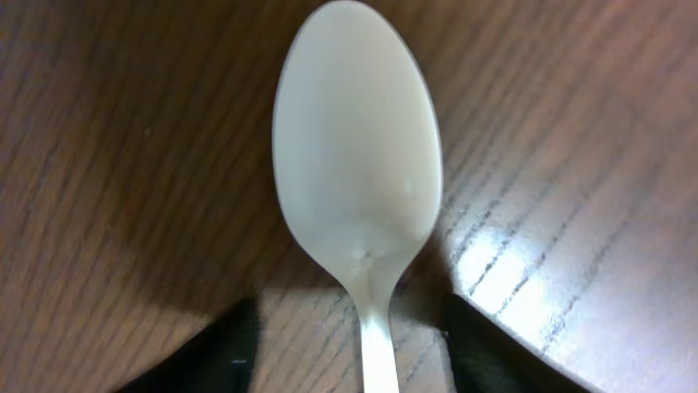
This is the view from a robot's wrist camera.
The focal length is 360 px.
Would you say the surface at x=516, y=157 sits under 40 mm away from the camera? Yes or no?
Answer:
no
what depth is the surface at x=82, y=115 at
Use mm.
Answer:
about 80 mm
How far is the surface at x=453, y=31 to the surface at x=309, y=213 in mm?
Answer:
about 51 mm
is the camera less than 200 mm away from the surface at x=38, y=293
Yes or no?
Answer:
yes
